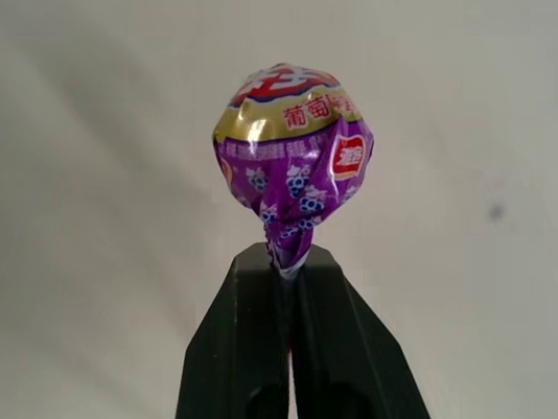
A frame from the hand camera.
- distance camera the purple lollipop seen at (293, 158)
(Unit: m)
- 0.071 m
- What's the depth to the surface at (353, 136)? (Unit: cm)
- 7.4 cm
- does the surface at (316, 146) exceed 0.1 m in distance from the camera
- No
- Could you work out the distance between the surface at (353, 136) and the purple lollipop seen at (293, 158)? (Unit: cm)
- 1.2 cm
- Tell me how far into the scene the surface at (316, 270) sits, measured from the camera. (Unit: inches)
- 3.1 in
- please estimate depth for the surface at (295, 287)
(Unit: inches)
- 3.1 in
